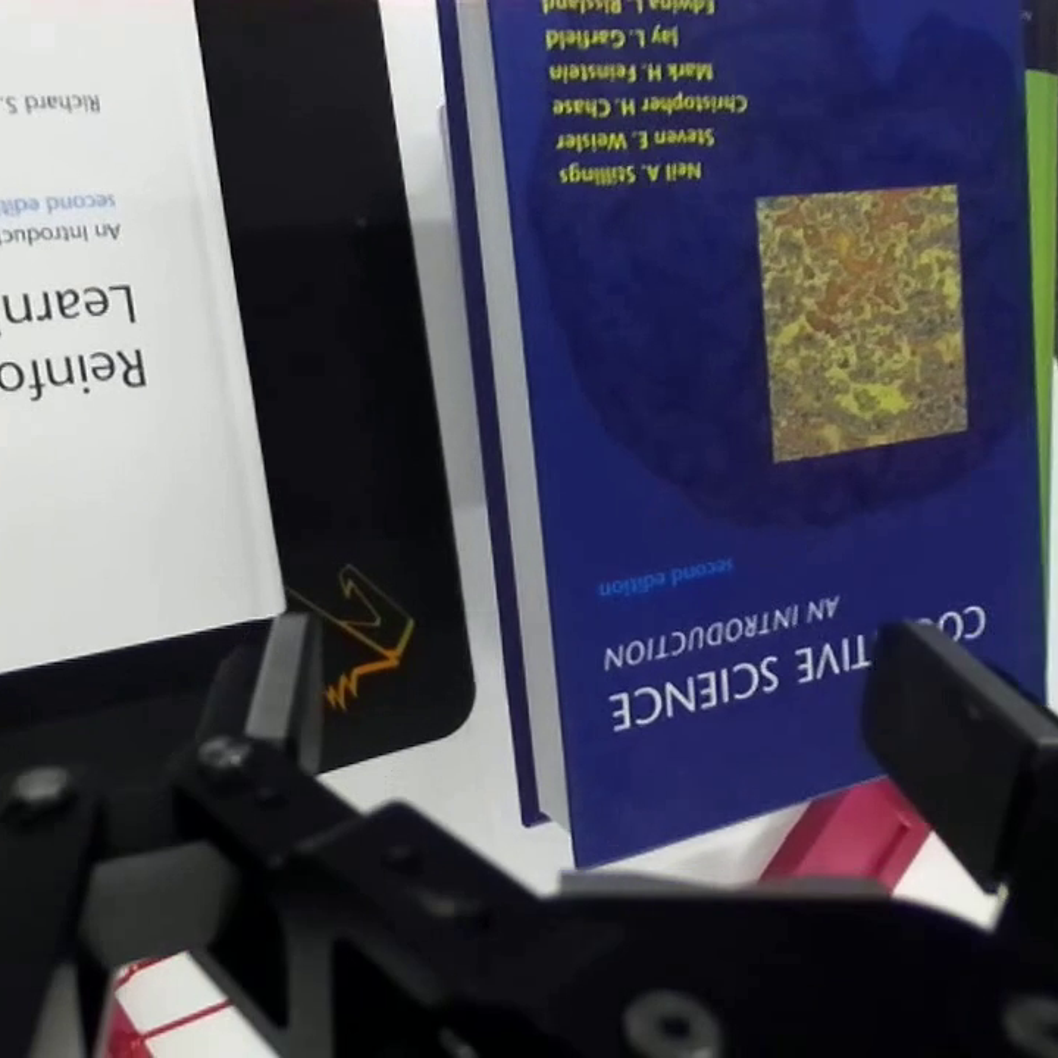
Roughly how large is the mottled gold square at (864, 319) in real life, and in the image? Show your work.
Physical size ≈ 7.4 cm
Endpoints: (856, 192), (873, 446)
Size in pixels = √((873 - 856)² + (446 - 192)²) = 255 px
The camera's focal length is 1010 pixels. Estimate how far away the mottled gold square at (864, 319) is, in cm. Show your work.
Distance = focal length · physical size / size in pixels = 1010 · 7.4 / 255 = 29.3 cm
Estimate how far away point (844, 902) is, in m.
0.088
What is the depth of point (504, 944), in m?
0.081
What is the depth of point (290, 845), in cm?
9.9
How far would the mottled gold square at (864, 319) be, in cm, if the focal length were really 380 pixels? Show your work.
Distance = focal length · physical size / size in pixels = 380 · 7.4 / 255 = 11.0 cm
